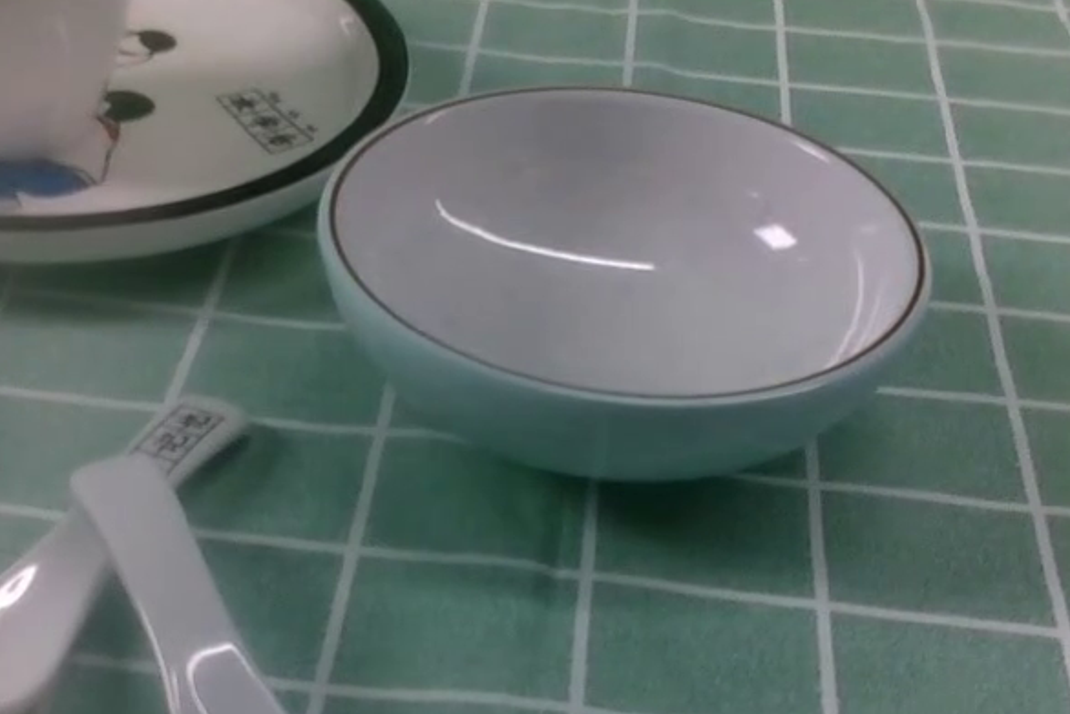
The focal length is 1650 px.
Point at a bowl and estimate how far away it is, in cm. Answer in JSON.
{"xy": [629, 273], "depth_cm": 42.0}
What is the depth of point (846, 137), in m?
0.485
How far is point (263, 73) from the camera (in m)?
0.468
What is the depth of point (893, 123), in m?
0.494
